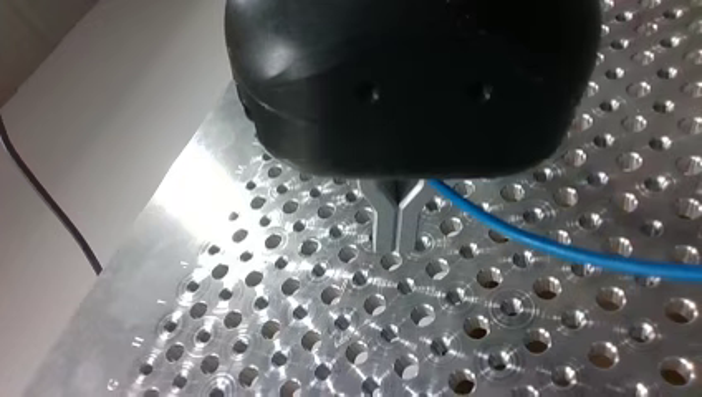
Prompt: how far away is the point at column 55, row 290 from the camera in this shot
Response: Close to 1.249 m.

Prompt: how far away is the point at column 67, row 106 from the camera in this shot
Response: Close to 1.905 m.

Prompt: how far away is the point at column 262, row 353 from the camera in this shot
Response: Close to 0.204 m.

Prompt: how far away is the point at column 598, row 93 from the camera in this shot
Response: Close to 0.220 m.

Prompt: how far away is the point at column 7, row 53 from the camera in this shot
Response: Close to 2.142 m.

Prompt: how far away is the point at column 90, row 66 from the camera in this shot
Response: Close to 2.037 m.

